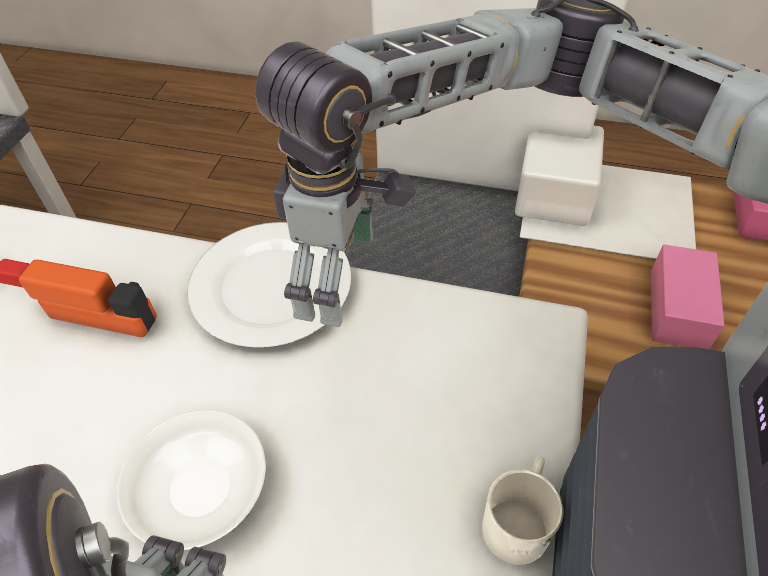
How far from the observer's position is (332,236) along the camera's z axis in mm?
604

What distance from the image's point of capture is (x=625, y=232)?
1.365 m

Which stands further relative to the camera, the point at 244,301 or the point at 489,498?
the point at 244,301

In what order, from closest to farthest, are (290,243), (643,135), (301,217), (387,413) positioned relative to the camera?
(301,217) → (387,413) → (290,243) → (643,135)

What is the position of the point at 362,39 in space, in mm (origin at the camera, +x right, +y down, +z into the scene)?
(-20, -226, 584)

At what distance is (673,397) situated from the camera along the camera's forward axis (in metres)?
0.613

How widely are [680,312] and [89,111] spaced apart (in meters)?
2.436

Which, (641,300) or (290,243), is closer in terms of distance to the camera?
(290,243)

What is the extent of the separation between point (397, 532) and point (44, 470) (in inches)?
23.89

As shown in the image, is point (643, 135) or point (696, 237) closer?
point (696, 237)

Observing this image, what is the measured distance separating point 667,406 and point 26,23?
3236 millimetres

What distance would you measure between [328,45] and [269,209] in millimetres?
805

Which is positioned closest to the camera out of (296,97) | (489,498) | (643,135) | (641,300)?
(296,97)

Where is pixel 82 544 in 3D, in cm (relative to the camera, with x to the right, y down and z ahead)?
(-11.1, 9.4, 23.5)

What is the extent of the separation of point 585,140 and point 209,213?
4.456 ft

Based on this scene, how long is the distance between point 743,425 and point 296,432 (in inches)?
21.18

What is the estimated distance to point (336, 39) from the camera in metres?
2.562

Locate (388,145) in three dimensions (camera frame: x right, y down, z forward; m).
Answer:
(0.011, -0.339, 1.524)

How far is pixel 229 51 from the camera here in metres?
2.732

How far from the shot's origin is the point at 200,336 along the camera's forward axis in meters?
0.977

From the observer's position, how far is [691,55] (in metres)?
0.673

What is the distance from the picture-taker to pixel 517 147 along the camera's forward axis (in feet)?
4.714

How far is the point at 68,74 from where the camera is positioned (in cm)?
283.3
